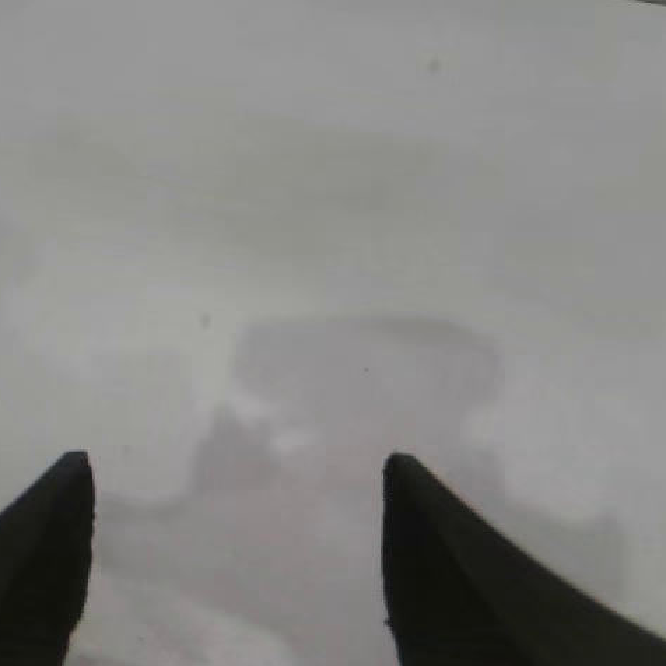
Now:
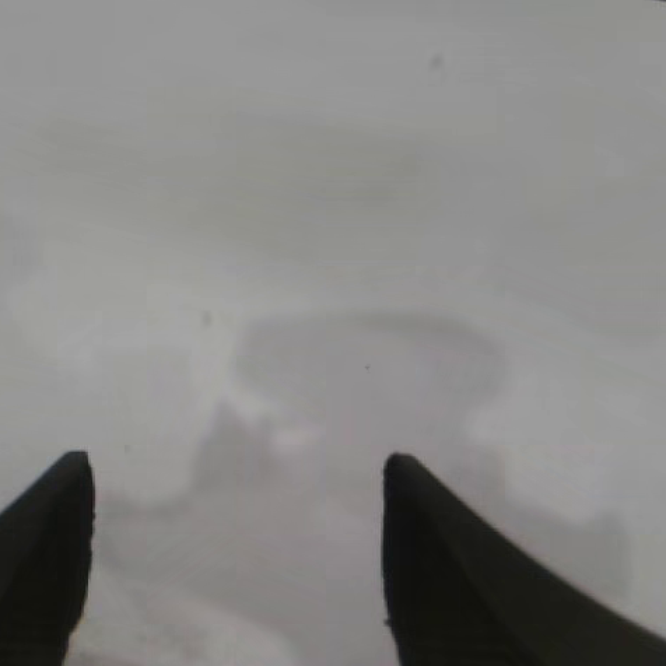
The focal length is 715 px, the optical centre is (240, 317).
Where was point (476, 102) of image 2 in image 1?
[474, 103]
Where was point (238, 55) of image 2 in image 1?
[236, 56]
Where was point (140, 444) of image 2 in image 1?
[139, 446]
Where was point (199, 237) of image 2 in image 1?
[197, 239]
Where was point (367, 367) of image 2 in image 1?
[365, 369]
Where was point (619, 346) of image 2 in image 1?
[617, 347]
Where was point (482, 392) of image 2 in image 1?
[480, 394]
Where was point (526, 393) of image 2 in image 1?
[525, 395]
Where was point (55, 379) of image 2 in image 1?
[53, 382]
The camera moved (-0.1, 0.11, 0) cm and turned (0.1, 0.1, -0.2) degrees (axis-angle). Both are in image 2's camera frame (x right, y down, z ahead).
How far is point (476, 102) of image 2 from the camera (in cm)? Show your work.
Same point in image 1: (474, 103)
Lens distortion: small
With the camera's turn undone = (474, 103) rotated by (-0.1, -0.1, 0.2) degrees = (473, 105)
Disparity in x = 473 - 476 = -3 px, too small to triangulate
Estimated depth ≈ 24.0 cm
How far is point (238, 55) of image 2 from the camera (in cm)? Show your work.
Same point in image 1: (236, 56)
Lens distortion: small
With the camera's turn undone = (236, 56) rotated by (-0.1, -0.1, 0.2) degrees = (236, 57)
Disparity in x = 236 - 238 = -2 px, too small to triangulate
Estimated depth ≈ 25.8 cm
